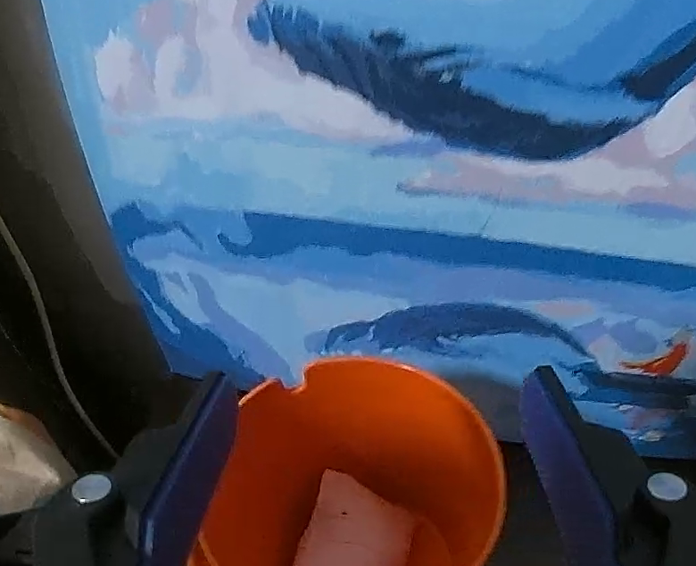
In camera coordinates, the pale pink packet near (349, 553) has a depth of 26.0 cm.
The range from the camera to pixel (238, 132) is 25.3 cm.
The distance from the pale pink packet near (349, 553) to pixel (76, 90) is 28.7 cm.
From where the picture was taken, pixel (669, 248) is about 22.0 cm away.
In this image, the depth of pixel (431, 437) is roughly 25.4 cm.
